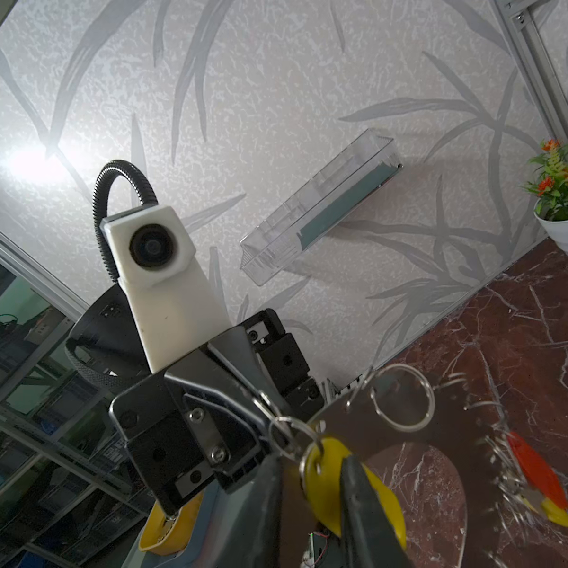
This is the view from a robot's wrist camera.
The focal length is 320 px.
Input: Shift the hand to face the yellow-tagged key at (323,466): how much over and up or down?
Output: The horizontal and vertical correction to target the yellow-tagged key at (323,466) is 0.6 cm right and 0.3 cm up.
